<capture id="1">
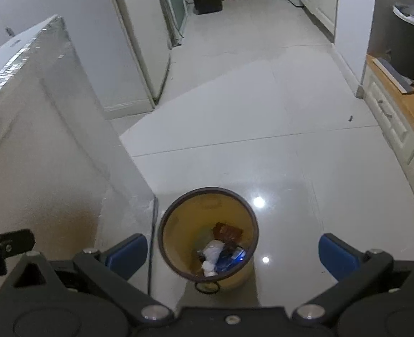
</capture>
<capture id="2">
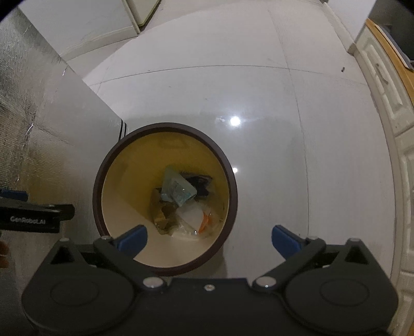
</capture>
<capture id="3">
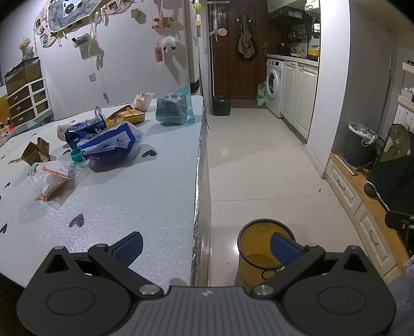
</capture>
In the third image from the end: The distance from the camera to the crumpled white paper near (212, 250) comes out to seven hundred thirty-three millimetres.
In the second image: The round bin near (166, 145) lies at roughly three hundred fifty-eight millimetres from the camera.
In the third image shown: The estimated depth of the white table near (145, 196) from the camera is two hundred forty-five millimetres.
